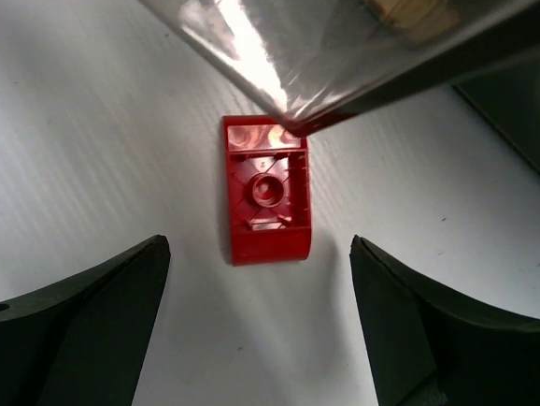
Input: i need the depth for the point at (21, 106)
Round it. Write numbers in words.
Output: fifteen centimetres
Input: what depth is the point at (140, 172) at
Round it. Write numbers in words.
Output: fifteen centimetres
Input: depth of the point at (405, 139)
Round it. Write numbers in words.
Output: seventeen centimetres
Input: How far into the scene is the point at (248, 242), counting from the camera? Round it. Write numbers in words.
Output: fourteen centimetres
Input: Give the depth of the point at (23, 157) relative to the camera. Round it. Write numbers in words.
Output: fifteen centimetres
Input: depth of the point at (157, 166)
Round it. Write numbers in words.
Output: fifteen centimetres
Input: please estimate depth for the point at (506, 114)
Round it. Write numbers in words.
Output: sixteen centimetres
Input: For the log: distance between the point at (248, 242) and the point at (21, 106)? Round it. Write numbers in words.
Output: eleven centimetres
